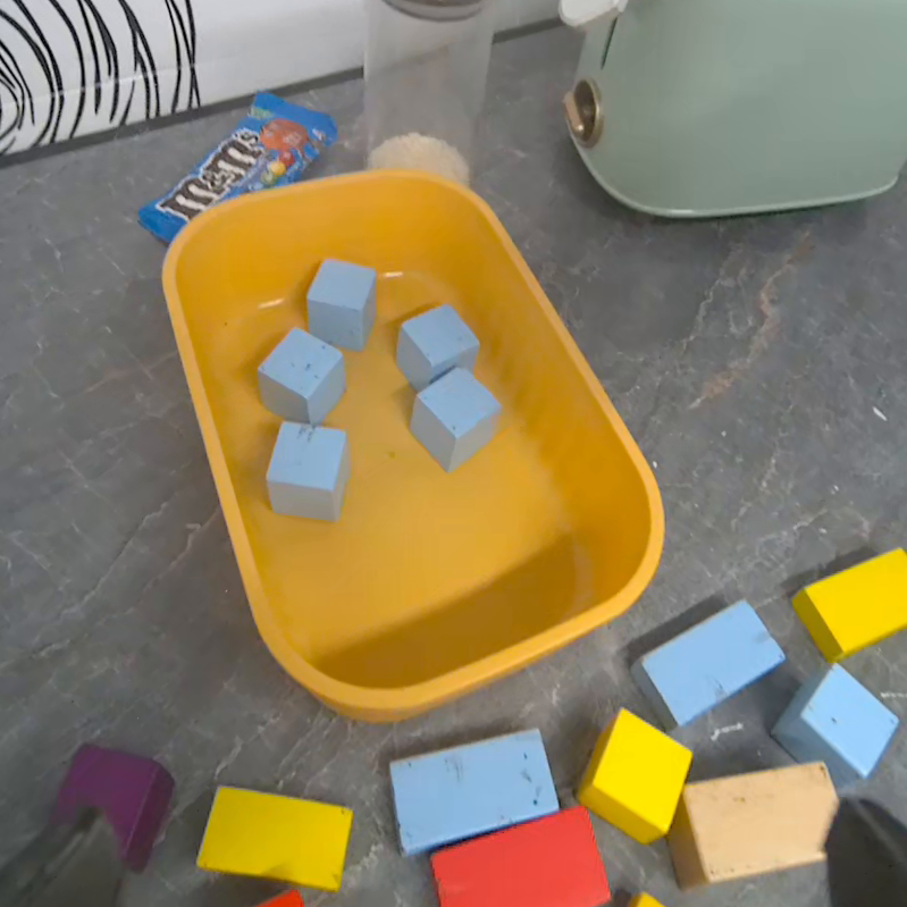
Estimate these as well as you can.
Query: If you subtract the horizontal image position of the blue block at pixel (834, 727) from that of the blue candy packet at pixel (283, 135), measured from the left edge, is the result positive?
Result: No.
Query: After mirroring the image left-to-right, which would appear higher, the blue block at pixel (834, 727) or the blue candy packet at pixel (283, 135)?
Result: The blue candy packet.
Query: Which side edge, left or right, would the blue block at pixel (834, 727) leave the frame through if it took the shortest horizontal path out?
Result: Right.
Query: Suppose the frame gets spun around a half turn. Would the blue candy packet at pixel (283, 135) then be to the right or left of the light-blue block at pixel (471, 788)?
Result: Right.
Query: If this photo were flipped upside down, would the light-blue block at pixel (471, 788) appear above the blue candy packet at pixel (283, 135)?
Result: Yes.
